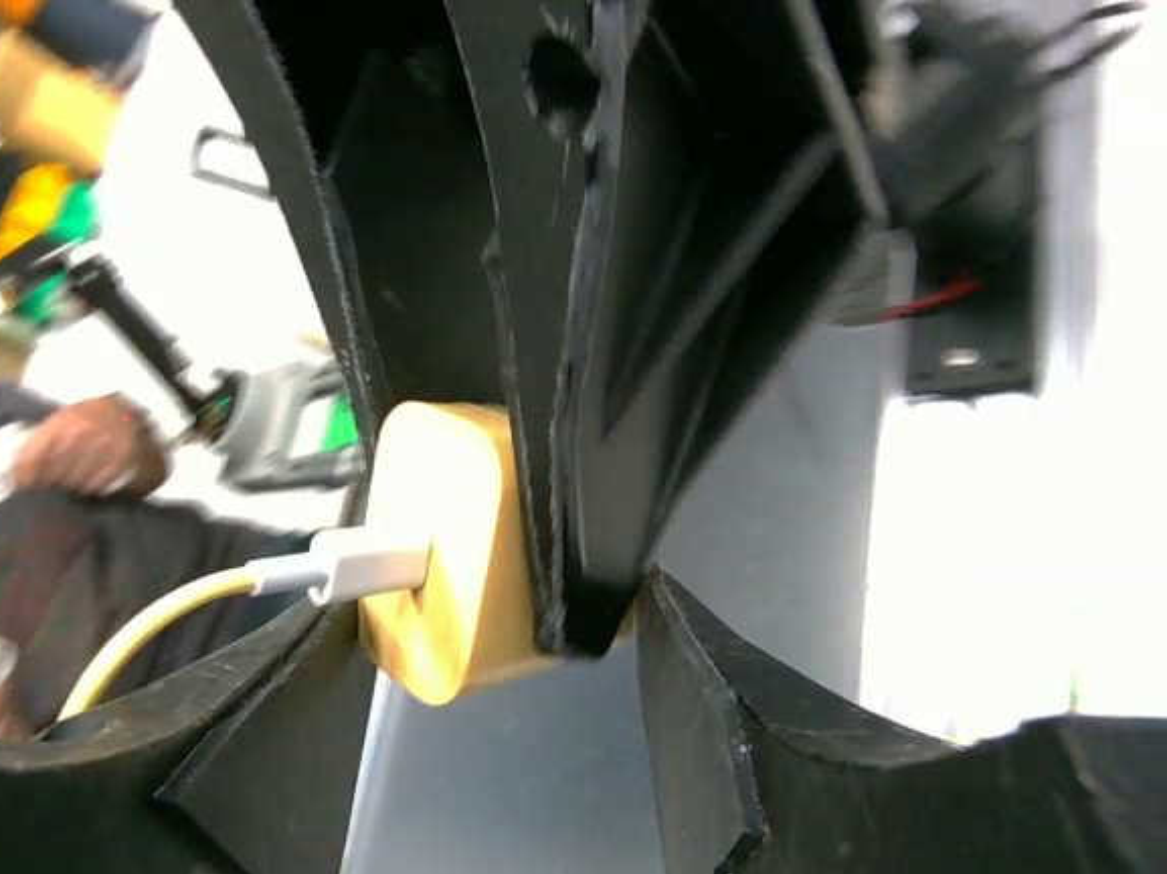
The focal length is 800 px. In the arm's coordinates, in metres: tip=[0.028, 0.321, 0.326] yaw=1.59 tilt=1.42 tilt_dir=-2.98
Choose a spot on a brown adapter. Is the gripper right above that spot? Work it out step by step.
Brown adapter: at (450, 638)
Spot straight below the gripper: (1014, 767)
Error right in the image ≈ 0.018 m (as if seen from straight overhead; perspective puts the point's pixel left of the landing spot)
Error up in the image ≈ -0.020 m (as if seen from straight overhead; perspective puts the point's pixel above the landing spot)
Image right, in the arm's axes = (cos(yaw), sin(yaw)) = (cos(1.59), sin(1.59)) = (-0.019, 1.000)
Image up, in the arm's axes = (-sin(yaw), cos(yaw)) = (-1.000, -0.019)
Move = error right × image right + error up × image up = 0.018 × (-0.019, 1.000) + (-0.020) × (-1.000, -0.019) = (0.020, 0.018) m
New position = tip + move = (0.028, 0.321) + (0.020, 0.018) = (0.048, 0.339) m
Length of the move = √(0.020² + 0.018²) = 0.027 m
Lined up (within 0.02 m)? 0.027 ≥ 0.02, so no
